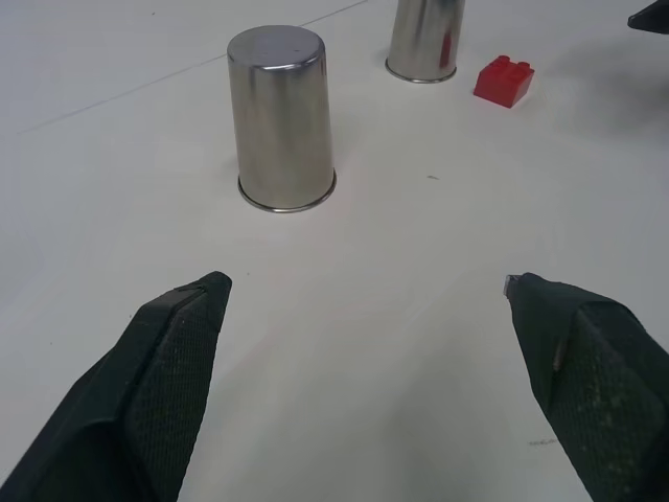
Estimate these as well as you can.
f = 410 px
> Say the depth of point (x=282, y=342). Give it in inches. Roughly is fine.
It's 7 inches away.
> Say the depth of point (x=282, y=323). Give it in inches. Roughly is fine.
It's 7 inches away.
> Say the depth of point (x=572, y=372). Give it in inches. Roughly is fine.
It's 3 inches away.
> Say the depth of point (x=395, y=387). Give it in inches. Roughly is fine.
It's 6 inches away.
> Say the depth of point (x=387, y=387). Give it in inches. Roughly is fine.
It's 6 inches away.
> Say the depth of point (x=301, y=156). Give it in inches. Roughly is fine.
It's 9 inches away.
